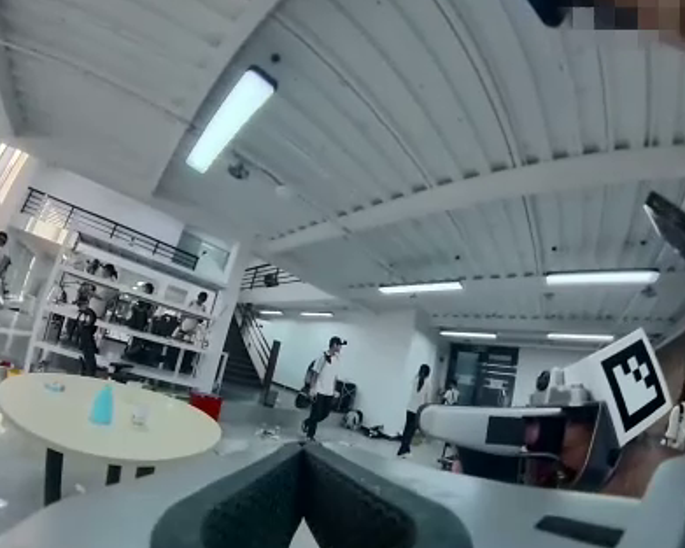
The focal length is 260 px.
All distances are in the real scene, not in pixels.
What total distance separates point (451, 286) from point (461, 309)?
7.415 ft

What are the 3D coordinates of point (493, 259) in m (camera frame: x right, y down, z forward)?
(1.908, -0.215, 3.242)

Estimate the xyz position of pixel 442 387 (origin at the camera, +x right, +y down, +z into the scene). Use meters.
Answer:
(2.487, 2.666, 5.929)

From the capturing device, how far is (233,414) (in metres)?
3.49

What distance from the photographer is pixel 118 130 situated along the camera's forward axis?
1996mm

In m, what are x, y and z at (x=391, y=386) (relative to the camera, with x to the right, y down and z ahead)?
(1.075, 2.300, 5.198)

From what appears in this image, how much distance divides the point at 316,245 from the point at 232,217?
1308 mm

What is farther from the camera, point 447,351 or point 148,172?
point 447,351

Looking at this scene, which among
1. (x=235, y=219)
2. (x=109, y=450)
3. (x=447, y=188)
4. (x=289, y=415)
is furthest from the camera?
(x=289, y=415)

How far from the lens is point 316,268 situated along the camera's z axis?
190.34 inches

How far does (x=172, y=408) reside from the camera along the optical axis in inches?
42.38

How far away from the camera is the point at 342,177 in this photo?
2.52 metres

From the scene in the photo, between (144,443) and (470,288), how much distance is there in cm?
433.8

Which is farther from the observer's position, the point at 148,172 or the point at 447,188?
the point at 148,172

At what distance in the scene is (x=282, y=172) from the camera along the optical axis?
2561 millimetres

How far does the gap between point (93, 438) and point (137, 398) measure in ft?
2.05

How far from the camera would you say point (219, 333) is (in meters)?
3.08

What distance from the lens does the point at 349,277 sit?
16.314ft

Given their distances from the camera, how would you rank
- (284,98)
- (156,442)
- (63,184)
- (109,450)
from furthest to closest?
(63,184) > (284,98) > (156,442) > (109,450)

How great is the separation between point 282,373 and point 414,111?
6.32 metres

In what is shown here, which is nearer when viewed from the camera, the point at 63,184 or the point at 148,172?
the point at 148,172

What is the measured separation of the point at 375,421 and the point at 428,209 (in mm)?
4475

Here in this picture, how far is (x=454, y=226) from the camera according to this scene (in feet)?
9.26
